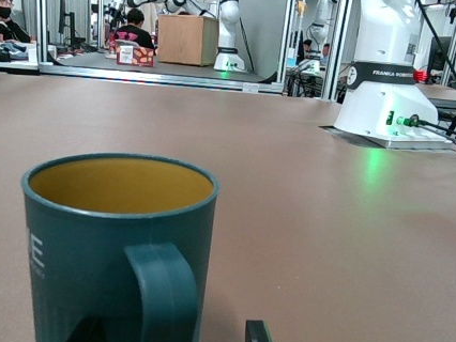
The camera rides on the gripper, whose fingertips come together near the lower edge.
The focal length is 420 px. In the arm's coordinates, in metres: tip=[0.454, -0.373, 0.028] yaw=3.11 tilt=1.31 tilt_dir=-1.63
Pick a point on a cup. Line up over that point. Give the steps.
Cup: pixel (121, 222)
Where the gripper would land: (173, 338)
Gap right in the picture ≈ -0.019 m
Gap up in the picture ≈ -0.011 m (measured in the arm's xy plane; from this camera angle, the point appears above the landing spot)
Picture right, in the arm's axes = (cos(yaw), sin(yaw)) = (cos(3.11), sin(3.11)) = (-1.000, 0.032)
Picture up, in the arm's axes = (-sin(yaw), cos(yaw)) = (-0.032, -1.000)
Move = gap right × picture right + gap up × picture up = -0.019 × (-1.000, 0.032) + (-0.011) × (-0.032, -1.000) = (0.019, 0.010) m
Goal = tip + move = (0.454, -0.373) + (0.019, 0.010) = (0.473, -0.363) m
Length of the move = √(0.019² + 0.010²) = 0.021 m
Lined up to begin with (within 0.02 m)? 0.021 ≥ 0.02, so no
